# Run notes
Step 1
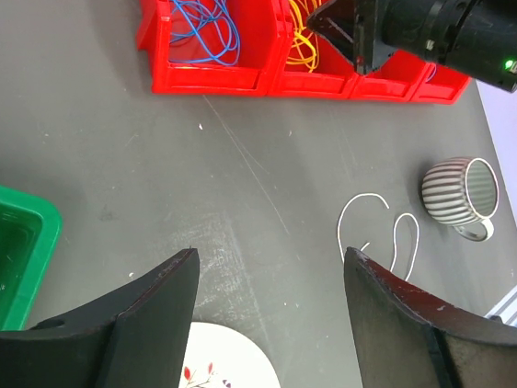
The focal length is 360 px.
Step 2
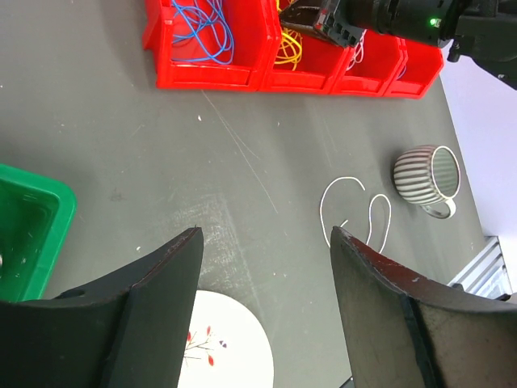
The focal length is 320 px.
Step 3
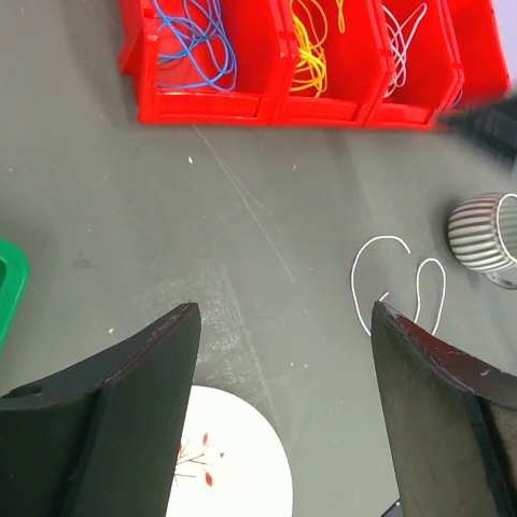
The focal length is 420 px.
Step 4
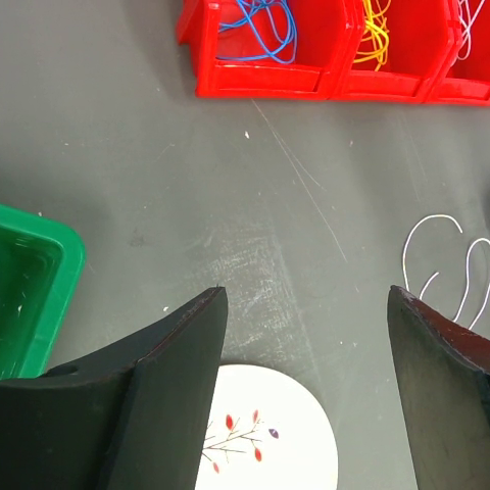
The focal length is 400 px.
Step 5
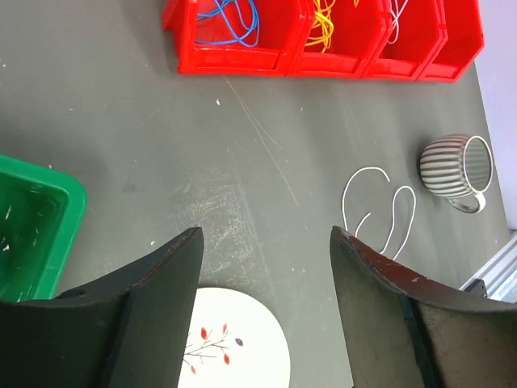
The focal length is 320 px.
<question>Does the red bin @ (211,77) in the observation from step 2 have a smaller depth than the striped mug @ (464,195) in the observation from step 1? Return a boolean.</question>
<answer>true</answer>
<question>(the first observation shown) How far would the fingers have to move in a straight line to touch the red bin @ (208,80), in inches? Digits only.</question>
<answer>9.3</answer>
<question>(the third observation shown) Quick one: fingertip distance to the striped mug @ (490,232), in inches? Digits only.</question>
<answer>16.8</answer>
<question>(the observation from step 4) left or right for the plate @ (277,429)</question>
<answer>left</answer>
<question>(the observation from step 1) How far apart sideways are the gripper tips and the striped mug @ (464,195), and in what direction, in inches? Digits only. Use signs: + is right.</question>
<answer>+10.4</answer>
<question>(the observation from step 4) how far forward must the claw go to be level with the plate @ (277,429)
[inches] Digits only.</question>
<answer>0.6</answer>
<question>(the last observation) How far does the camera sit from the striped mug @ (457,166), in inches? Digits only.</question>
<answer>17.9</answer>
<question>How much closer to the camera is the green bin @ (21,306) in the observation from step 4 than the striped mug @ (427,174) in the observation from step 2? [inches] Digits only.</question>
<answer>9.4</answer>
